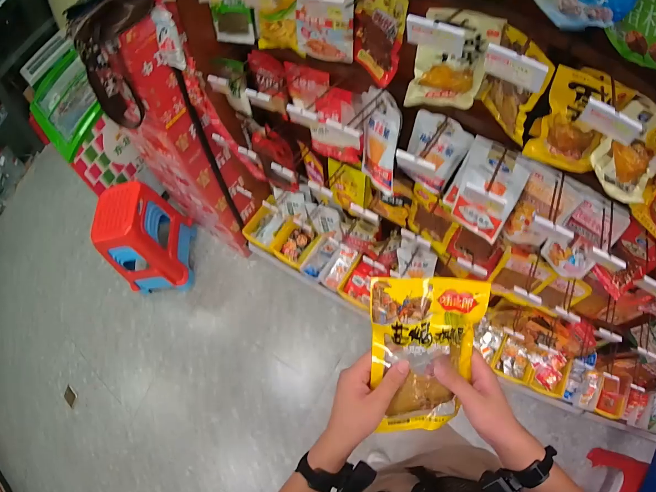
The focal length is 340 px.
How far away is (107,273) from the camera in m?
1.89

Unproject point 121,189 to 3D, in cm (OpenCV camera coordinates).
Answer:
(-98.1, -24.1, 136.8)

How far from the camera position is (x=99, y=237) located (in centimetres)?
136.5

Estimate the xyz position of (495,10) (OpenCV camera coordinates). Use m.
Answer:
(0.261, -0.412, 0.433)

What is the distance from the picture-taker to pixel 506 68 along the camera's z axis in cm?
34.4

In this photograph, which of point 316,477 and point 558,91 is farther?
point 558,91

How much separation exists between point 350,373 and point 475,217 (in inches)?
23.42

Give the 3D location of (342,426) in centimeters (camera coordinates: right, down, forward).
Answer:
(0.7, 21.9, 37.9)

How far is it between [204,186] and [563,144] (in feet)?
3.98

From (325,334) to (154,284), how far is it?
102.3 cm

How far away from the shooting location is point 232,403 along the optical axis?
1.55 meters

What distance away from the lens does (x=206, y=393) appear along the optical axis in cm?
159.4

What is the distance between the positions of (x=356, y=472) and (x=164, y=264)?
1497mm

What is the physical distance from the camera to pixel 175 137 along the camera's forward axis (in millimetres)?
1012

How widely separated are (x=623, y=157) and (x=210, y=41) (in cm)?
111.1

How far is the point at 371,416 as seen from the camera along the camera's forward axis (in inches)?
14.76

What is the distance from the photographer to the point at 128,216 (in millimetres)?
1348

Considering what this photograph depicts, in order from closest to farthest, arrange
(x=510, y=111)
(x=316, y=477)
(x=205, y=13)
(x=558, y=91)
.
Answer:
(x=316, y=477) → (x=558, y=91) → (x=510, y=111) → (x=205, y=13)

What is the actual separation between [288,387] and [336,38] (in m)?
1.46

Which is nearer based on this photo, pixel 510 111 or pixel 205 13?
pixel 510 111

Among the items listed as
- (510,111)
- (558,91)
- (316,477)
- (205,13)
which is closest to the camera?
(316,477)

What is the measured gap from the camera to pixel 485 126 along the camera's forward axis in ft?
2.11
